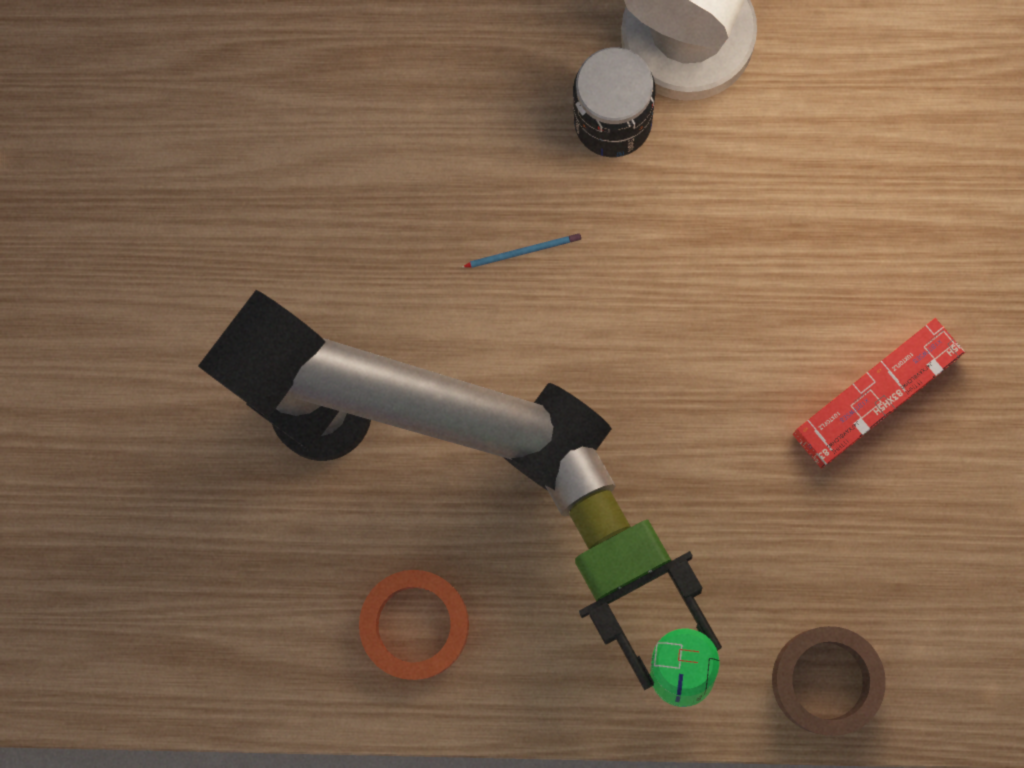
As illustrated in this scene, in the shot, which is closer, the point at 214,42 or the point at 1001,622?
the point at 1001,622

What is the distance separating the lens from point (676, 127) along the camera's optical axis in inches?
72.69

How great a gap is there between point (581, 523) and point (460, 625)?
17.7 cm

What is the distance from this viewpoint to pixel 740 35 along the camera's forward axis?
5.984 ft

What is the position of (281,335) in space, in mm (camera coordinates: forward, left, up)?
(1503, 201, 42)

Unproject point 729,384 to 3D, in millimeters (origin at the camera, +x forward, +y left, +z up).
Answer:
(1796, -226, -1)

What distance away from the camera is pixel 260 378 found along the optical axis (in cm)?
150.1

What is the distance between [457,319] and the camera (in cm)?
182.1

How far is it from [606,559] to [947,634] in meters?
0.370

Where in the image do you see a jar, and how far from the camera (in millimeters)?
[613,102], 1729 millimeters

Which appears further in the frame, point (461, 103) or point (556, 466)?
point (461, 103)

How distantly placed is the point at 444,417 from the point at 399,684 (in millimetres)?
316

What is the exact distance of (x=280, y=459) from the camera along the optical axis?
180.4 centimetres

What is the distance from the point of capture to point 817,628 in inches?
66.98

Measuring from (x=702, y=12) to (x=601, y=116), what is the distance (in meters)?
0.160

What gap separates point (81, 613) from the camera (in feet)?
5.858

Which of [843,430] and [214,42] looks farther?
[214,42]

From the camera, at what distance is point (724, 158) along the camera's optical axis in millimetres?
1838
